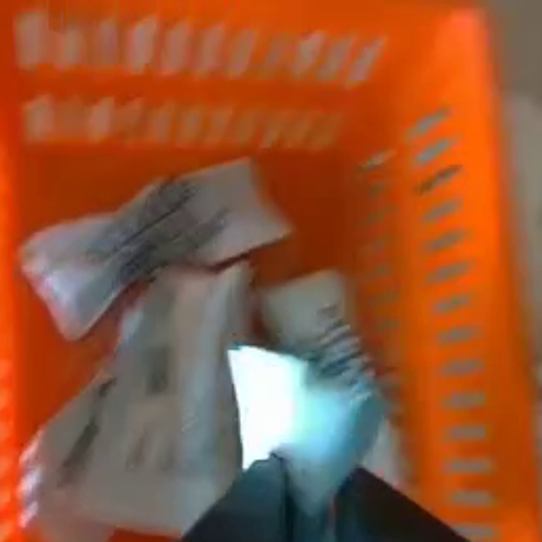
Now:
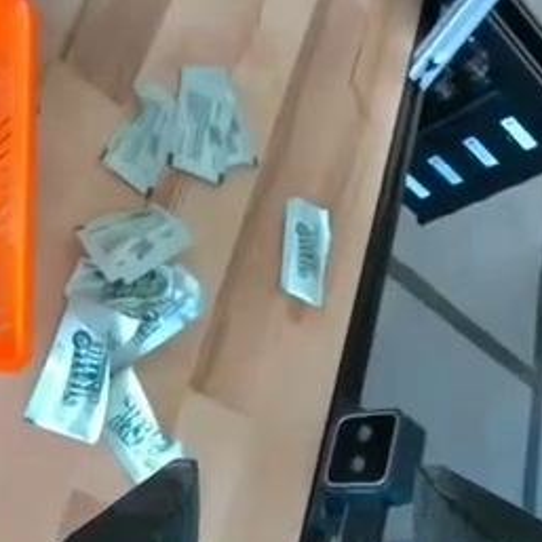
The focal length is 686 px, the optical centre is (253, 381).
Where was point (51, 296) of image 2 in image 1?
hidden
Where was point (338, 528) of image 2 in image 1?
out of view
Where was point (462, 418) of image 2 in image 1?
out of view
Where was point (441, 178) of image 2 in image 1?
out of view
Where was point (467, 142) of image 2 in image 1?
out of view
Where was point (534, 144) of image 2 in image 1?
out of view
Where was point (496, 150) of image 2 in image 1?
out of view
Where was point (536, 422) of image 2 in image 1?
out of view
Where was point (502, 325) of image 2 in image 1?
out of view
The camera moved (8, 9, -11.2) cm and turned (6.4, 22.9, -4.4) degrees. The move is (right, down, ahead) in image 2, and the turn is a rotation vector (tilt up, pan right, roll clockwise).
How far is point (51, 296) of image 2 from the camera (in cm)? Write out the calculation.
Match in image 1: hidden, so can't triangulate
Depth by eye: about 31.2 cm
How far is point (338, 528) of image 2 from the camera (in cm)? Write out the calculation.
Match in image 1: out of view, so can't triangulate
Depth by eye: about 38.8 cm
